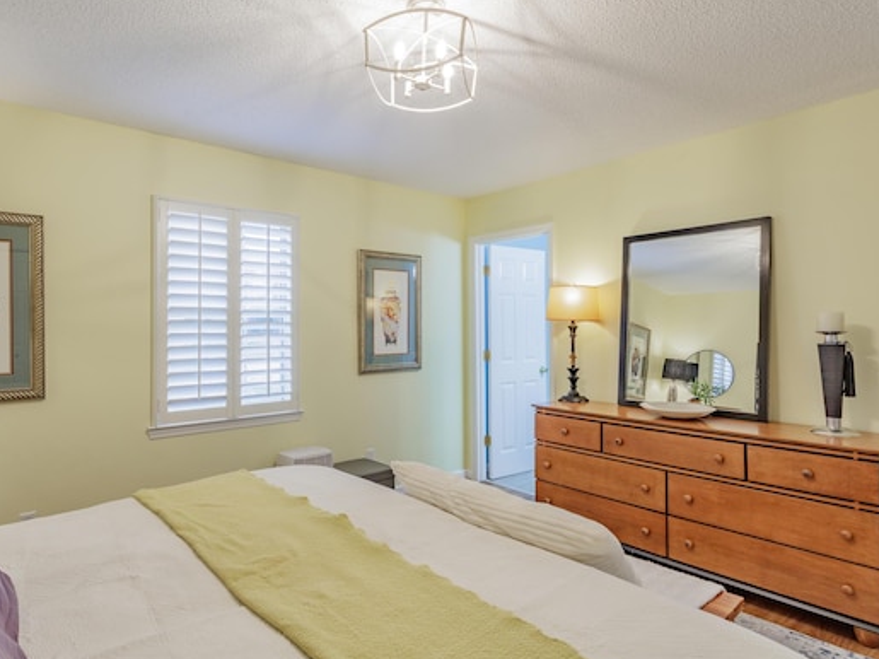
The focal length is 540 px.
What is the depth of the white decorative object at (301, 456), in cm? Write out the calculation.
Edges: (277, 455), (333, 456)
Real size: about 38.1 cm
Size in the image = sqrt((333 - 277)^2 + (456 - 455)^2) = 56 px
Distance from the camera = focal length * real size / size in the image = 540 * 38.1 / 56 = 367.4 cm
